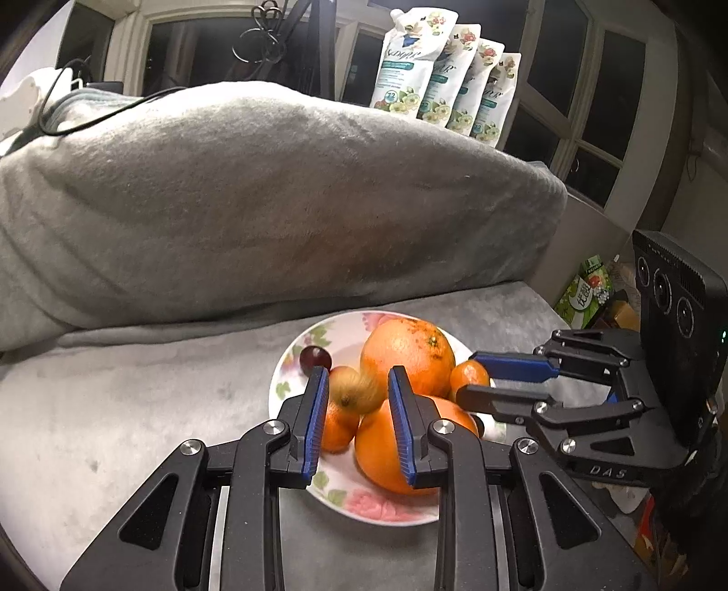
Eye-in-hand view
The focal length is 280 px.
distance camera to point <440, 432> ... 0.075 m
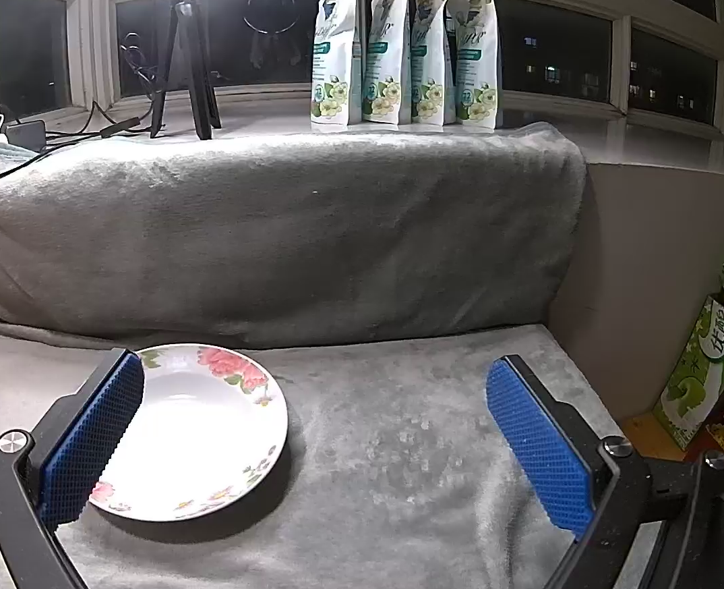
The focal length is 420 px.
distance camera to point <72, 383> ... 0.319 m
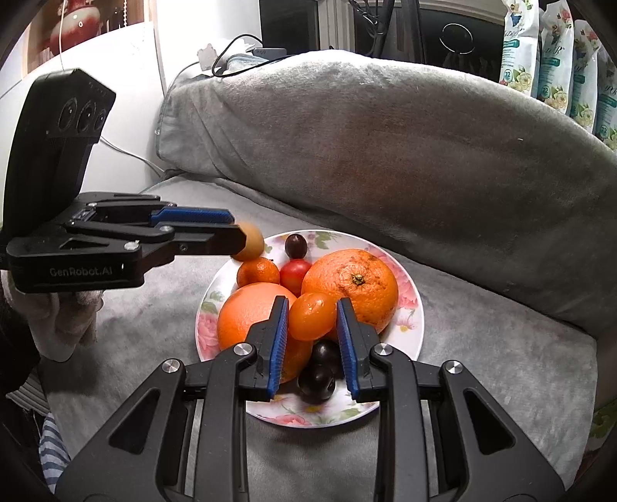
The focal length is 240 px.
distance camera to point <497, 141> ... 0.126 m
